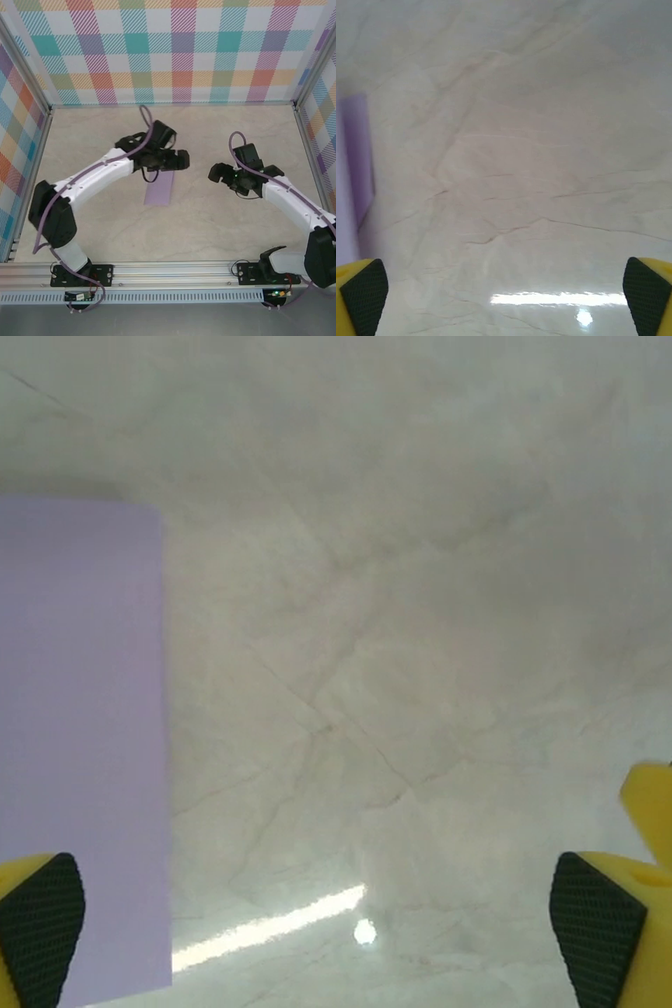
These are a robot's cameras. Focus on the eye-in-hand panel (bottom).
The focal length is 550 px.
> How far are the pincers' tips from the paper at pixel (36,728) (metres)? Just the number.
0.175
